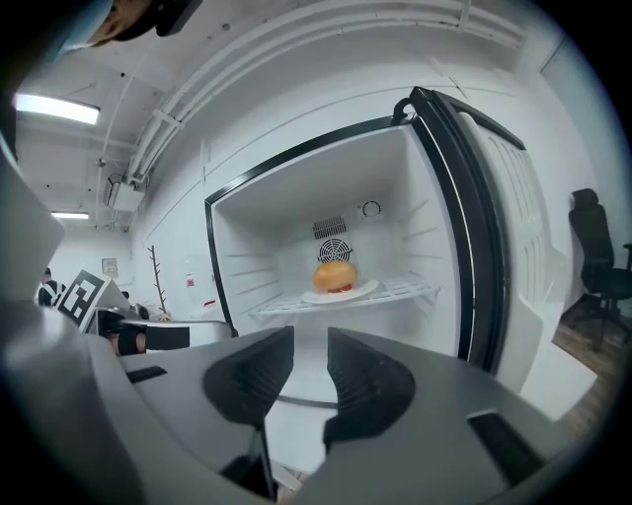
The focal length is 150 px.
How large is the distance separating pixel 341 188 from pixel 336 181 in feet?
0.110

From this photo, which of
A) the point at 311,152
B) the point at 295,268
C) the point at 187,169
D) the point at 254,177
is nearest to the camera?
the point at 311,152

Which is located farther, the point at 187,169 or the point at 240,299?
the point at 187,169

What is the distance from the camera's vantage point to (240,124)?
108.3 centimetres

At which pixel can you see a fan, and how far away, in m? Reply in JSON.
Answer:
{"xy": [335, 250], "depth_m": 0.398}

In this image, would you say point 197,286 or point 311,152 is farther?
point 197,286

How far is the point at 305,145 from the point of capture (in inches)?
7.77

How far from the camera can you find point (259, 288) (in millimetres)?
347

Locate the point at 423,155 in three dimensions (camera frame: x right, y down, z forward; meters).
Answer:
(0.145, -0.130, 0.149)

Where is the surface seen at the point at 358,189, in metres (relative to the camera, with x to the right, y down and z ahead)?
(0.107, -0.149, 0.323)

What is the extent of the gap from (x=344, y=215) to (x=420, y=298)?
0.270 meters

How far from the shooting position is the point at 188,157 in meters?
1.375

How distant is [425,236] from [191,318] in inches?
62.02

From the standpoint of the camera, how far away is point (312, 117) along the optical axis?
713 millimetres

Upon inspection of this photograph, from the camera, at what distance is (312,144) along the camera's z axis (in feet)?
0.635

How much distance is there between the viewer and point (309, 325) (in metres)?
0.431

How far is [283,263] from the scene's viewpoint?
449 mm

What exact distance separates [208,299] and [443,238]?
146.7cm
